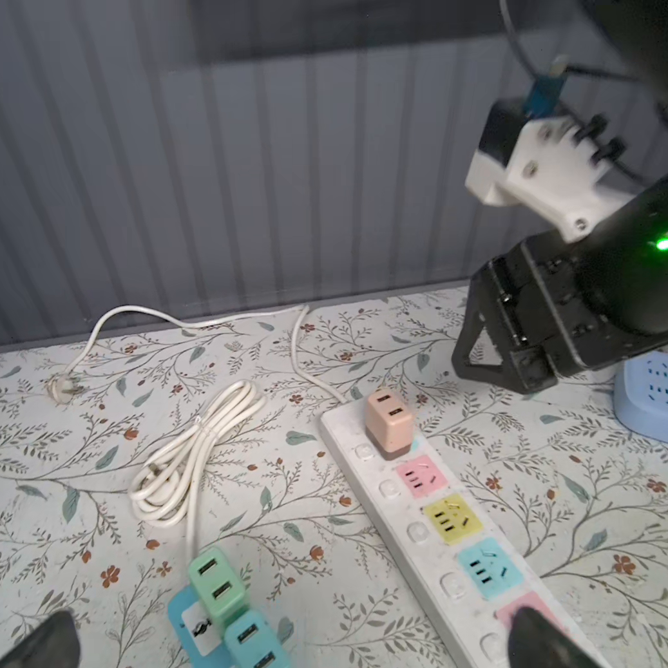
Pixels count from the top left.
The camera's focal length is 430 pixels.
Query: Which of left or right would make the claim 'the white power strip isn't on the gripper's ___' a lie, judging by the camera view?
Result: right
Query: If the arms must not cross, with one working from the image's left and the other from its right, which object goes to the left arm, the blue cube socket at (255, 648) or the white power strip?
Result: the blue cube socket
